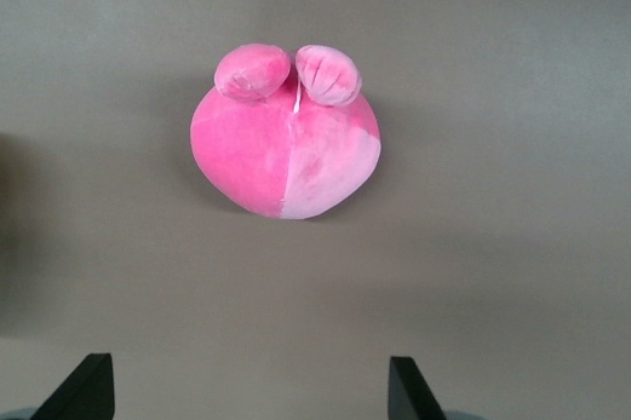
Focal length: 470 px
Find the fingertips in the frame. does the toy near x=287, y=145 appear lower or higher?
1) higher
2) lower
1
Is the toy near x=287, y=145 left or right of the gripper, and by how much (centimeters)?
right 1.3 cm
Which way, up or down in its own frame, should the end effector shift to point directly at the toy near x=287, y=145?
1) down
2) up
2
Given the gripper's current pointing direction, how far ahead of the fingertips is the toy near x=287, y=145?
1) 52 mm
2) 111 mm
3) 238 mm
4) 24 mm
3
